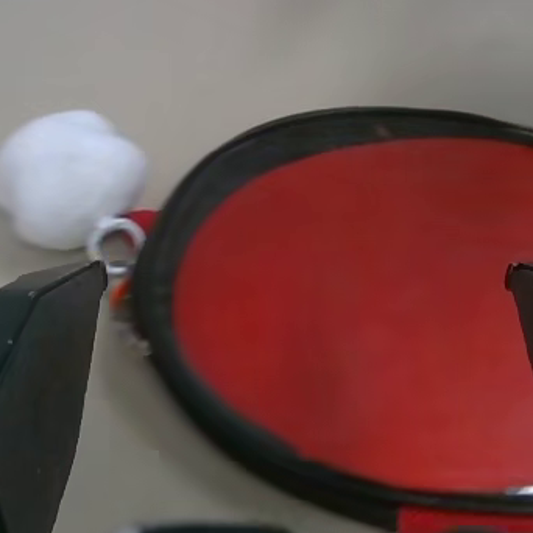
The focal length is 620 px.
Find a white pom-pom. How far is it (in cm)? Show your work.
Pixel: (69, 172)
Edge pixels: (11, 218), (118, 135)
Span in pixels = √((118 - 11)² + (218 - 135)²) = 135 px
Actual span ≈ 5.5 cm
Distance from the camera = focal length × actual span / span in pixels = 620 × 5.5 / 135 = 25.3 cm
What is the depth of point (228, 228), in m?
0.234
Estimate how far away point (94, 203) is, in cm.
24.4
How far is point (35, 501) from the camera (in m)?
0.070
